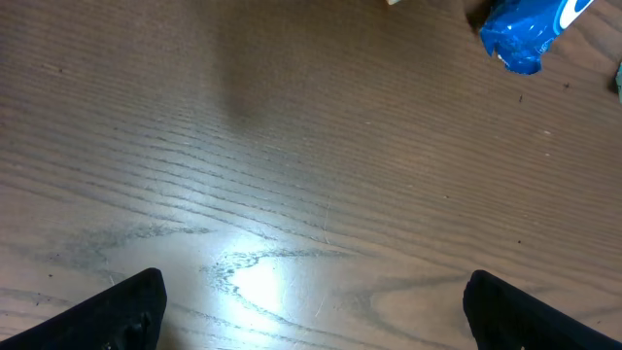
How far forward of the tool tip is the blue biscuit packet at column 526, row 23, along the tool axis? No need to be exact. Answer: approx. 5 inches
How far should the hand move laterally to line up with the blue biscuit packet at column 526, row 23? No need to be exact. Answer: right 5 inches
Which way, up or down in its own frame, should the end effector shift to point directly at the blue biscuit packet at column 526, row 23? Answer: up
